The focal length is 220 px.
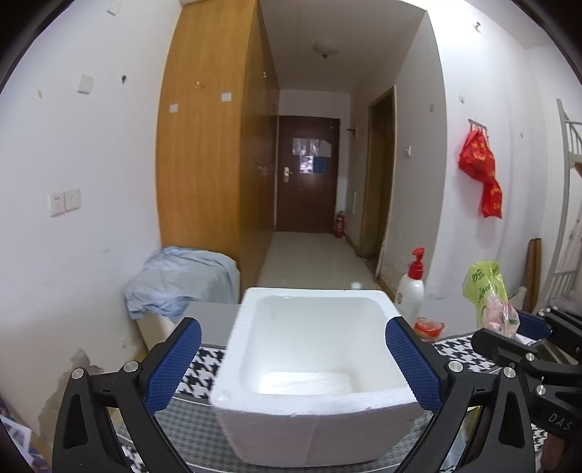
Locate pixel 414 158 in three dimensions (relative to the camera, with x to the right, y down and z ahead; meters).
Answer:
(0.960, -0.746, 1.473)

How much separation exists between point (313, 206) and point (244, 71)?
2901mm

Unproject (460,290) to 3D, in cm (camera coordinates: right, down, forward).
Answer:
(131.3, 29.2, 137.5)

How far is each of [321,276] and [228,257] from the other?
1267 millimetres

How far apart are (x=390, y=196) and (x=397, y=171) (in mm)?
286

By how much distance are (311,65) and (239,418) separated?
10.817ft

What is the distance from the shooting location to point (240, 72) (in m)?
1.001

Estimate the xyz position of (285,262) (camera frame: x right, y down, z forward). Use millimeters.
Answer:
(-85, 109, 2704)

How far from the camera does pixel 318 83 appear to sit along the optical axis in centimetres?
276.3

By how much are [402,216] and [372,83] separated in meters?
1.866

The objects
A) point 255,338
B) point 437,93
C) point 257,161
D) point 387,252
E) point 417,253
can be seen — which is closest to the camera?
point 255,338

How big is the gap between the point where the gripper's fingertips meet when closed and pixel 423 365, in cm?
8.1

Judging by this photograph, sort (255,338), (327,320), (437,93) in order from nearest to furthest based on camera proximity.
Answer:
(255,338), (327,320), (437,93)

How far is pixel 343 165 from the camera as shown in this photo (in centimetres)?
355.7

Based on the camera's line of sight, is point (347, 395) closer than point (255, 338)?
Yes

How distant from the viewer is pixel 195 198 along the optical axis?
1287 millimetres

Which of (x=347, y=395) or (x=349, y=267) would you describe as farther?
(x=349, y=267)

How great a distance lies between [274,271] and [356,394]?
2330 mm

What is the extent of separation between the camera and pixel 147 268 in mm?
1153

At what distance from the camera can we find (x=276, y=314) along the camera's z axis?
0.905ft

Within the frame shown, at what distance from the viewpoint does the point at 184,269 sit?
117.5 centimetres

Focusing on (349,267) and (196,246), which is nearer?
(196,246)

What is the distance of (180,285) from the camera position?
103.5cm

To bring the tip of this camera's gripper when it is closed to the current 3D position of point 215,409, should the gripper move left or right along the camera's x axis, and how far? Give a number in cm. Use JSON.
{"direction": "left", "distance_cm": 5.3}

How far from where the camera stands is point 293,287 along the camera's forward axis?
2.131m

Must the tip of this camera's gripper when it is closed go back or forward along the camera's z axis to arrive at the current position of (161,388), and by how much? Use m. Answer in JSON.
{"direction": "back", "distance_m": 0.067}

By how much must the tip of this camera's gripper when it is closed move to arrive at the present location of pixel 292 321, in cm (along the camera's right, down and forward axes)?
(0.0, 5.2, 14.8)
